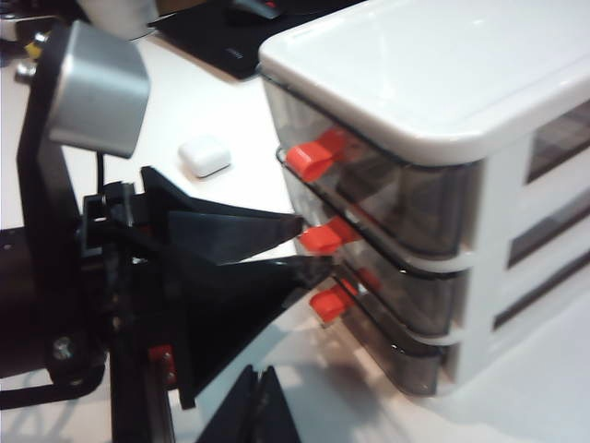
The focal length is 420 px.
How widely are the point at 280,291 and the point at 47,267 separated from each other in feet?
0.296

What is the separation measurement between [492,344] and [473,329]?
0.157ft

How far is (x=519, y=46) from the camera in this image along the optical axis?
0.165 metres

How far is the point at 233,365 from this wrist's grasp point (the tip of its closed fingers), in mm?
177

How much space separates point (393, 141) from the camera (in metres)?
0.137

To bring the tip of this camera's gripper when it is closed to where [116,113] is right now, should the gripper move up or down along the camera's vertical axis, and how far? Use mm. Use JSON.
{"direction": "up", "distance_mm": 67}

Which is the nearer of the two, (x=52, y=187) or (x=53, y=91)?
(x=53, y=91)

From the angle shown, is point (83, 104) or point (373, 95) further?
point (373, 95)

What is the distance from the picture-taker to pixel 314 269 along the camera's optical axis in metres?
0.198

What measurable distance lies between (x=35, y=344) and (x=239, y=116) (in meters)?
0.398

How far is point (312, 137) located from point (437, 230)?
0.073 meters

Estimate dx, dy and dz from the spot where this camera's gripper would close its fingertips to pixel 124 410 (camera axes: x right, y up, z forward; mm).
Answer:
(-47, -24, 39)

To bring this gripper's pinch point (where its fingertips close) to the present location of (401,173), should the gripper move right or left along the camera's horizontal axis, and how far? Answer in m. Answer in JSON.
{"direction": "right", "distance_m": 0.045}

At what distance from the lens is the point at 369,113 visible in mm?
146

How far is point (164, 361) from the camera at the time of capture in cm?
15.1

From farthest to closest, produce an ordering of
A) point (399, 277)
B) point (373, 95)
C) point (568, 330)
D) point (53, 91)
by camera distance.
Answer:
point (568, 330) → point (399, 277) → point (373, 95) → point (53, 91)

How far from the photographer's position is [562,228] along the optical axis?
0.206m

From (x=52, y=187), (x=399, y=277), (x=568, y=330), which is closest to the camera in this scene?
(x=52, y=187)

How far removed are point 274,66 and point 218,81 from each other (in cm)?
44.5

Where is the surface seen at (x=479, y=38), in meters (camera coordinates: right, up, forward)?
(0.077, 0.078, 0.180)

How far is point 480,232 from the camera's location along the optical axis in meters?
0.148

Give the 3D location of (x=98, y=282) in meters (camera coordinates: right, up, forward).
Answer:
(-0.072, -0.022, 0.150)

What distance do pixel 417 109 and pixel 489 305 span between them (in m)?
0.098

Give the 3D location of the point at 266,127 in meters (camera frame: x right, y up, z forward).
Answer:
(-0.038, 0.106, 0.481)

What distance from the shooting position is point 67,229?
0.151 m

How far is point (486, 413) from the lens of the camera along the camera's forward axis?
218 millimetres

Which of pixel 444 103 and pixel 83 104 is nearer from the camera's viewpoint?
pixel 83 104
